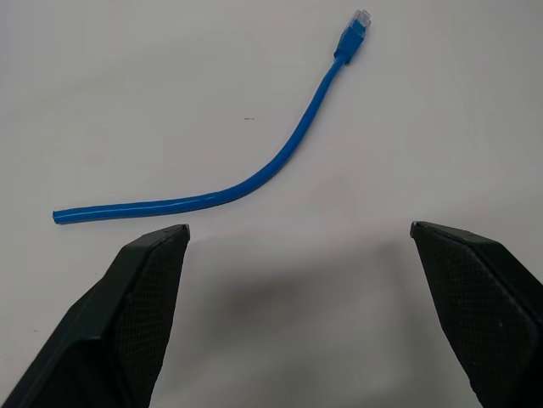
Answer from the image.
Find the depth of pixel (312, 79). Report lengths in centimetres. 15.7
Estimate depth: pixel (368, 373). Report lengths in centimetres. 10.3
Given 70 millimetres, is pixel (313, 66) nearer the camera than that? no
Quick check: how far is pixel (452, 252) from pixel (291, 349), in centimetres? 5.6
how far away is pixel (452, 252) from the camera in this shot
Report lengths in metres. 0.080
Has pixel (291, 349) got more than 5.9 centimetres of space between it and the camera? yes
